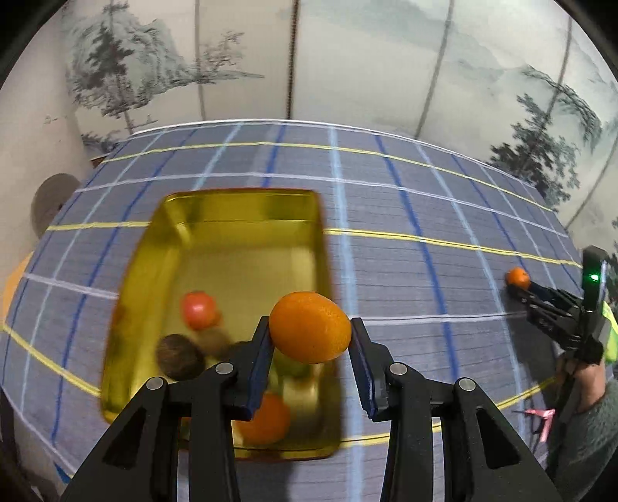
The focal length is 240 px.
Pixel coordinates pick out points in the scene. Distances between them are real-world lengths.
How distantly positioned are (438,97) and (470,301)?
79.3 centimetres

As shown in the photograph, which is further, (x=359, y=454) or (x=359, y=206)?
(x=359, y=206)

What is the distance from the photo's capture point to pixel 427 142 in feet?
2.520

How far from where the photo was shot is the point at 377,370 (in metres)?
0.075

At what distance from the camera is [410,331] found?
20.5 cm

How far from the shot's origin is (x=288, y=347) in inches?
3.96

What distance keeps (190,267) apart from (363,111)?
2.635 ft

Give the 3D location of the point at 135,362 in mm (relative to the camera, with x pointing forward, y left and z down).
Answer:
(155, 156, 91)

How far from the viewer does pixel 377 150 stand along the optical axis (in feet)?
1.371

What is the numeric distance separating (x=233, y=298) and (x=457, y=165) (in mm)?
545

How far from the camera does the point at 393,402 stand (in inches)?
2.48

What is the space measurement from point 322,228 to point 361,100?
0.734 m

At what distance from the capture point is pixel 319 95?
26.79 inches

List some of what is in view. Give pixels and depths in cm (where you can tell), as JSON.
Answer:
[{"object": "orange fruit", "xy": [267, 423], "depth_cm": 12.6}, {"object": "toffee tin", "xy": [240, 247], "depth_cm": 24.6}, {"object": "red fruit", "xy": [199, 310], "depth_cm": 17.3}, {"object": "grey sleeve", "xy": [591, 436]}]

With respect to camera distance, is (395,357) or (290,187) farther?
(290,187)

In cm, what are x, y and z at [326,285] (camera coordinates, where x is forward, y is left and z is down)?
(19.5, -1.4, 2.1)

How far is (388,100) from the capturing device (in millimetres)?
670

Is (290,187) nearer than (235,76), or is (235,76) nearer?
(290,187)
